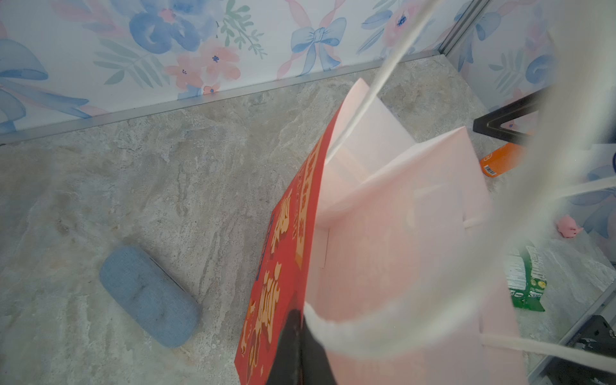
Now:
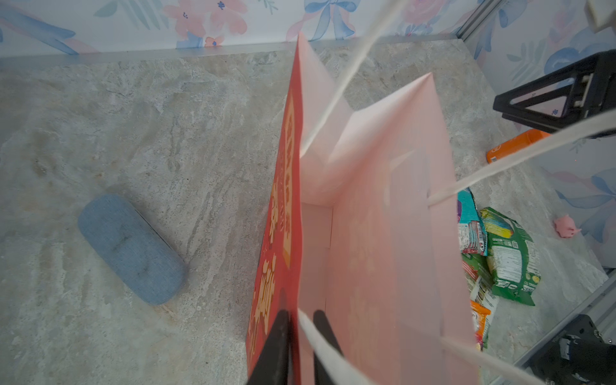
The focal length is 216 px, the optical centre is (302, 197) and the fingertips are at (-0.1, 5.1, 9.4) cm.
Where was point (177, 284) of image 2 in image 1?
[193, 326]
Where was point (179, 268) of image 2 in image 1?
[193, 310]
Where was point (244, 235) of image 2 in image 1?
[251, 270]
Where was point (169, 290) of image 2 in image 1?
[186, 332]
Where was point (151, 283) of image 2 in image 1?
[169, 328]
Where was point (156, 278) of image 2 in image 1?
[172, 323]
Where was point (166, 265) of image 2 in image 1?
[181, 309]
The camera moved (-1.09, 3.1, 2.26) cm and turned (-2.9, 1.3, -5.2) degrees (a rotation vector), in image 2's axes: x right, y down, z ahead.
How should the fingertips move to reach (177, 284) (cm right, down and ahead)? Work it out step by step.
In image 1: (193, 326)
Lens distortion: small, but non-square pixels can throw off triangulation
Depth ≈ 28.0 cm
Right of the camera ≈ -16.2 cm
Down from the camera ≈ 10.6 cm
Offset = (right, down, depth) - fingertips = (-16.2, 10.6, 28.0) - (-0.1, 5.1, 9.4) = (-16.1, 5.5, 18.6) cm
Between the fingers? no
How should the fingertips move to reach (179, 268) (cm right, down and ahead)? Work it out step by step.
In image 1: (193, 310)
Lens distortion: small, but non-square pixels can throw off triangulation
Depth ≈ 28.4 cm
Right of the camera ≈ -16.2 cm
Down from the camera ≈ 8.7 cm
Offset = (right, down, depth) - fingertips = (-16.2, 8.7, 28.4) - (-0.1, 5.1, 9.4) = (-16.1, 3.6, 19.0) cm
Between the fingers? no
